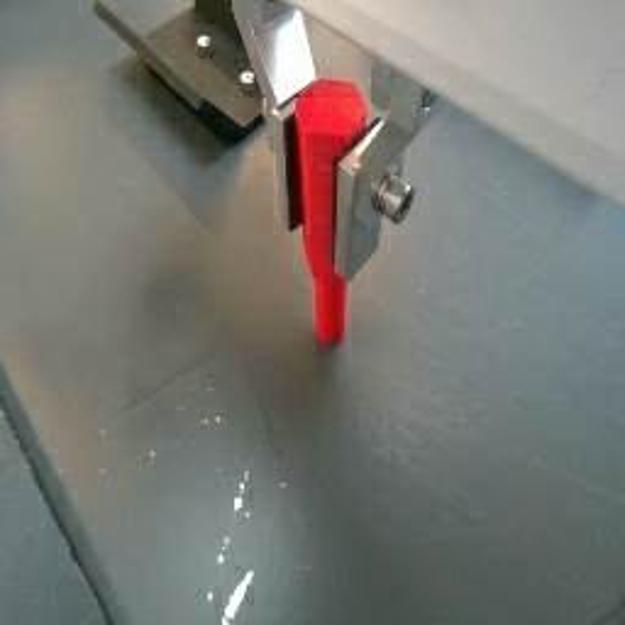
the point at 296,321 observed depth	7.9 in
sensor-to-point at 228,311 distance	8.0 in
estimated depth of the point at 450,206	9.2 in
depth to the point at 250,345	7.7 in
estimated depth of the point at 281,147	5.1 in
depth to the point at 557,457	6.8 in
